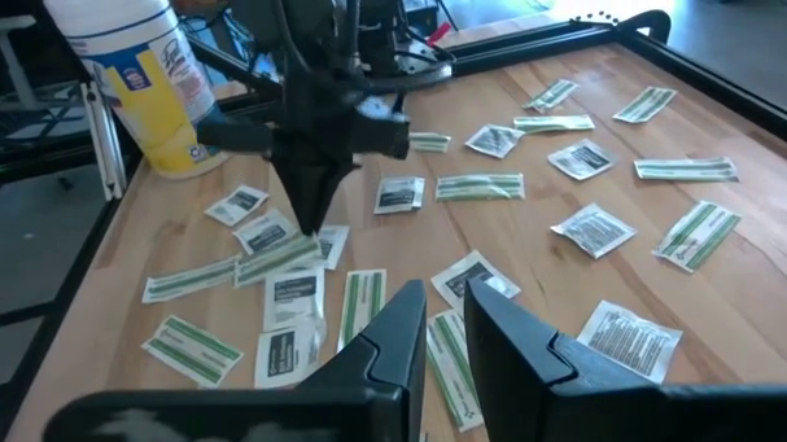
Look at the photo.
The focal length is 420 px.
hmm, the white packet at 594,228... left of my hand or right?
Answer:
Right
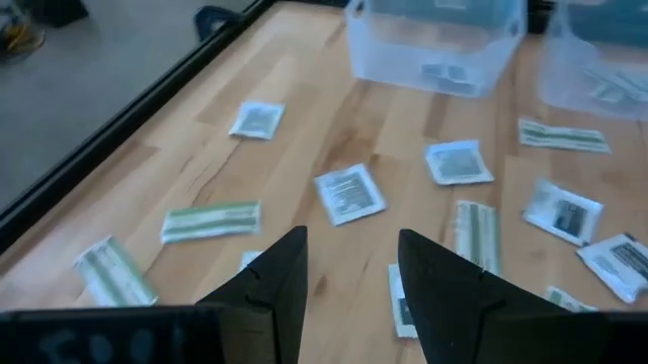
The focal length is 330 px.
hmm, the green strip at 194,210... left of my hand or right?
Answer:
Left
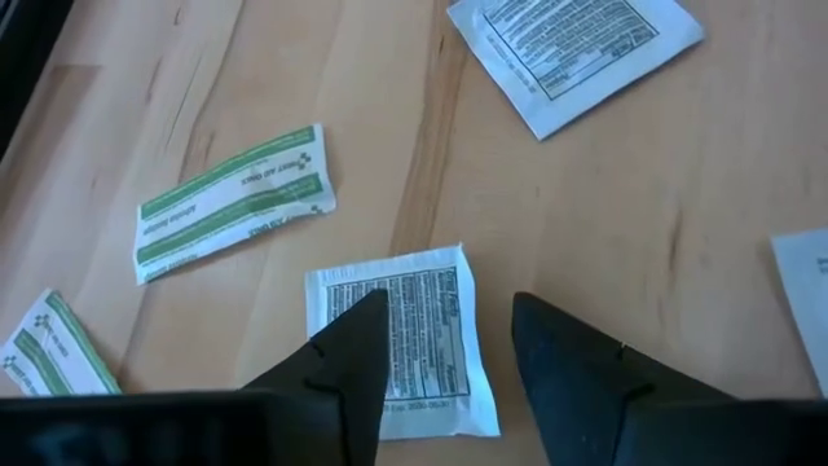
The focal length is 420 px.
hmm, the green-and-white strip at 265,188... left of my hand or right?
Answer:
Left
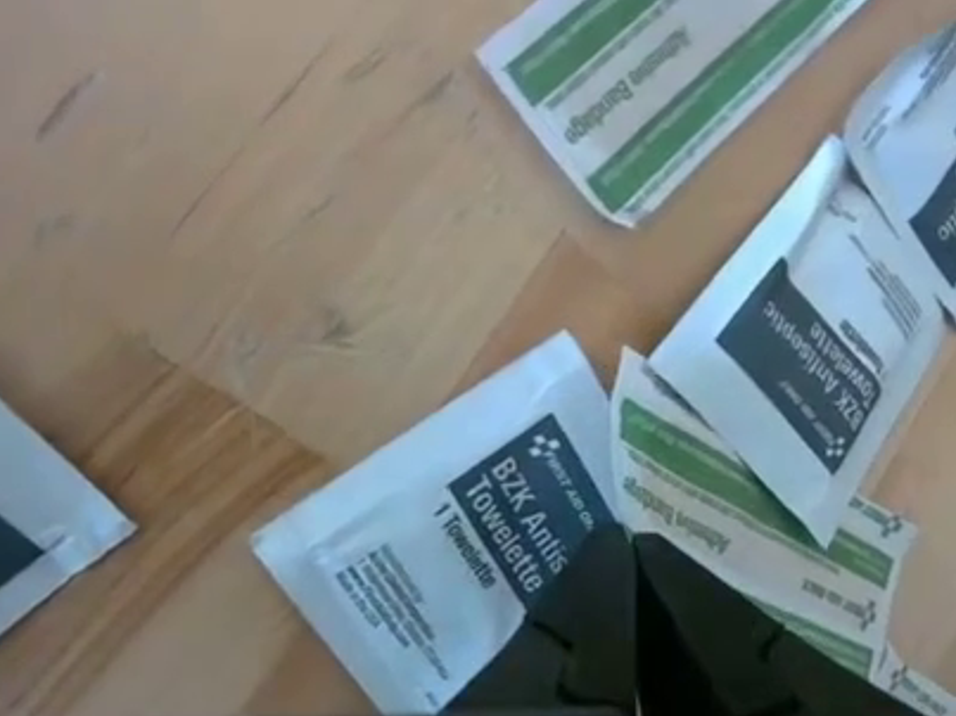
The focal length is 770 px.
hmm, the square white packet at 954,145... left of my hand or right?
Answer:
Right
